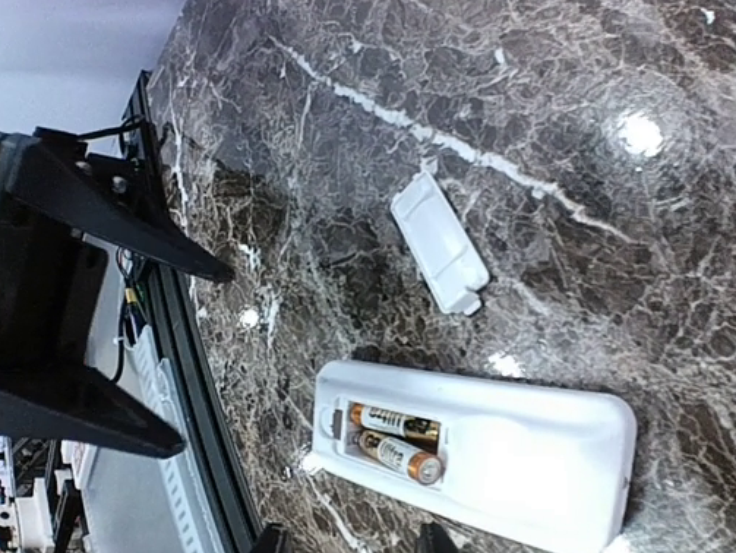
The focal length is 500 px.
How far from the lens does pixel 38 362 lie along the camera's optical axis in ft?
0.533

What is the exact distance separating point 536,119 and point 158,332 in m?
0.355

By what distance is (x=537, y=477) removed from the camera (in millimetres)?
129

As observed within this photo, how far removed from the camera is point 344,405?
0.190 m

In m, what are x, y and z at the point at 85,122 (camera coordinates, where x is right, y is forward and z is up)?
(-0.378, 0.581, 0.211)

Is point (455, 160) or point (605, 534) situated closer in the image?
point (605, 534)

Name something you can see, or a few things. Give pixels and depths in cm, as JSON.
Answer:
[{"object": "dark brown marble counter", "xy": [602, 57], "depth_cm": 14.6}]

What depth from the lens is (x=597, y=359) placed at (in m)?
0.140

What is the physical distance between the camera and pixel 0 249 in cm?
13.7

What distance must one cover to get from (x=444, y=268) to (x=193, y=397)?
0.770 ft

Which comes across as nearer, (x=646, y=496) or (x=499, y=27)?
(x=646, y=496)

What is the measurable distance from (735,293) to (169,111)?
1.605 ft

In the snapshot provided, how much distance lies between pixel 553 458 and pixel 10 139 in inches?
7.78

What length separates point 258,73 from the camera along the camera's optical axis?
323mm

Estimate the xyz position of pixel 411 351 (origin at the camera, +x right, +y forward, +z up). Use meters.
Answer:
(0.017, 0.196, -0.030)

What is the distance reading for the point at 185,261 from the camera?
0.518 ft

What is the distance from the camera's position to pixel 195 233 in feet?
1.194

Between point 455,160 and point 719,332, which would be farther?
point 455,160
